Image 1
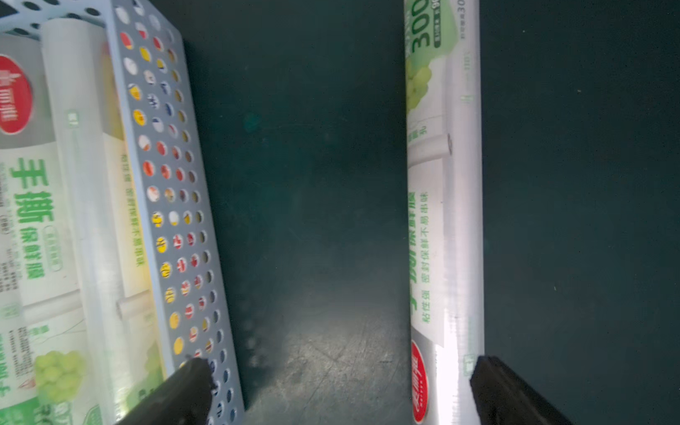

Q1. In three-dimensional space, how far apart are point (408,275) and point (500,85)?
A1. 155 millimetres or so.

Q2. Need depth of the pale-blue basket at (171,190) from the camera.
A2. Around 187 millimetres.

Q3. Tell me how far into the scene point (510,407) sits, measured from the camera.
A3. 80 millimetres from the camera.

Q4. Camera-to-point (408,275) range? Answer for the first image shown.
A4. Roughly 227 millimetres.

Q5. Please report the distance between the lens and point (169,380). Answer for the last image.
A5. Somewhere near 81 millimetres.

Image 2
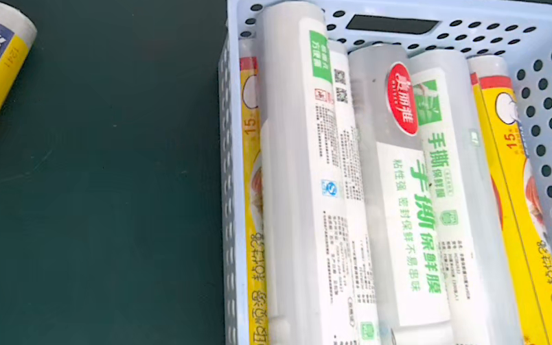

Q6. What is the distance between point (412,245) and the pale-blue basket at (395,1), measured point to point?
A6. Around 154 millimetres, point to point.

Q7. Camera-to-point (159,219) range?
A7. Somewhere near 322 millimetres.

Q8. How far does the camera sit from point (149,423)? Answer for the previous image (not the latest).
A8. About 69 millimetres from the camera.

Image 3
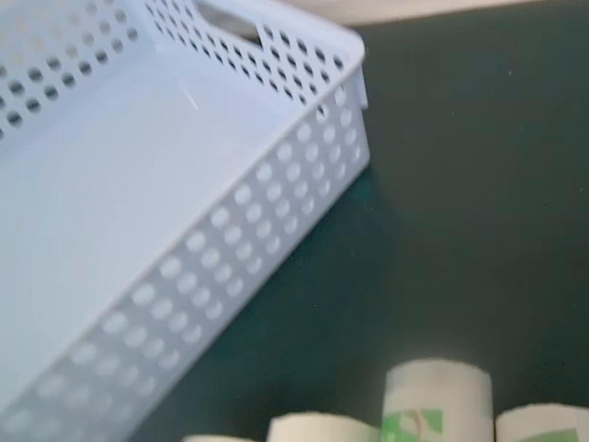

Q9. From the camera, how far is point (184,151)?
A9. The depth is 375 millimetres.

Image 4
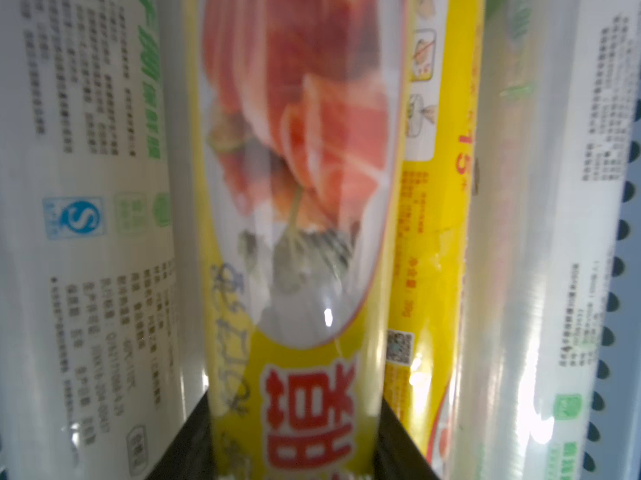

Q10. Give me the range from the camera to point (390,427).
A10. Its depth is about 65 millimetres.

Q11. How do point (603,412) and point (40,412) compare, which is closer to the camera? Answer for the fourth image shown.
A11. Looks like point (40,412).

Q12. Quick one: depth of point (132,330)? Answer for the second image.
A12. Its depth is about 300 millimetres.

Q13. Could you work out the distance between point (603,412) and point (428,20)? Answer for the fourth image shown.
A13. Somewhere around 168 millimetres.

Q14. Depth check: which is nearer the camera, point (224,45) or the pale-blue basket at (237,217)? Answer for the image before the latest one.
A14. The nearer one is the pale-blue basket at (237,217).

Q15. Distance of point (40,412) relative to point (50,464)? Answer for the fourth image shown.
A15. Around 14 millimetres.

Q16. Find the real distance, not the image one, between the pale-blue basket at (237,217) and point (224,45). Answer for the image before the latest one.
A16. The distance is about 181 millimetres.

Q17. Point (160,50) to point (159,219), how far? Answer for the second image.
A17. Close to 127 millimetres.

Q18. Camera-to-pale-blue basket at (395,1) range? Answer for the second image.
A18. Maybe 331 millimetres.

